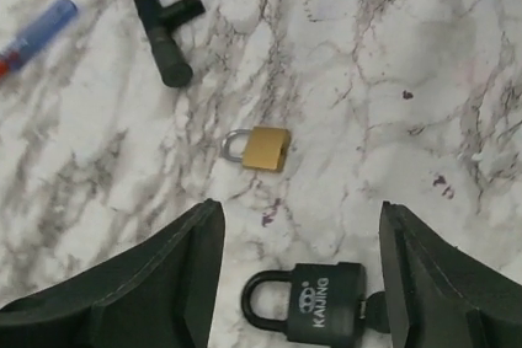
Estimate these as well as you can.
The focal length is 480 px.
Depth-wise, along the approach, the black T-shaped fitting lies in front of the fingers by 31.7 centimetres.
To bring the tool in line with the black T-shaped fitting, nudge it left.
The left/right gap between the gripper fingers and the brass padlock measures 3.8 centimetres left.
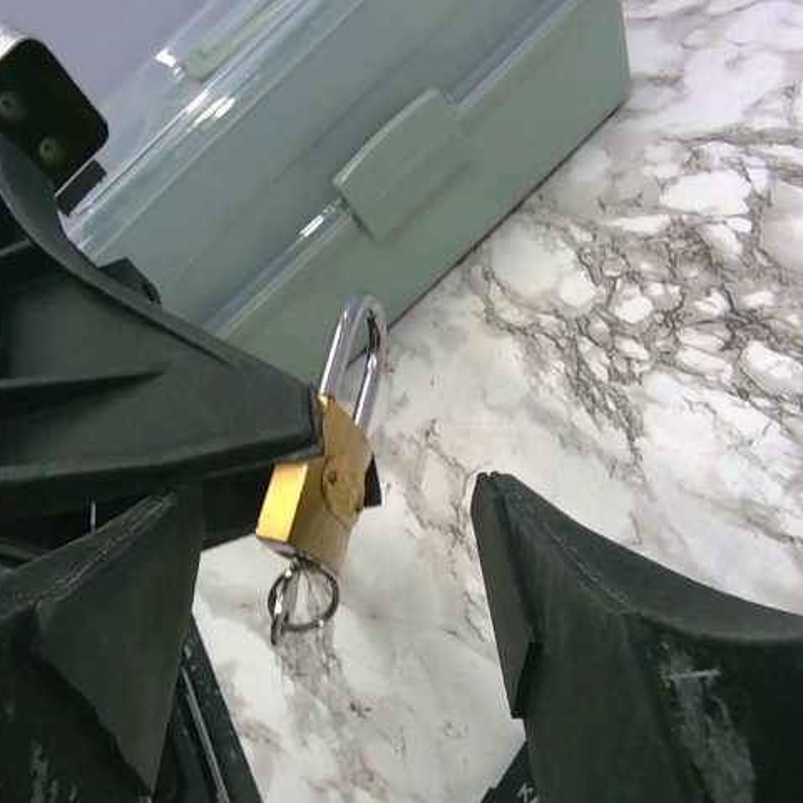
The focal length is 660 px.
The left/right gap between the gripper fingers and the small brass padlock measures 0.5 centimetres left.
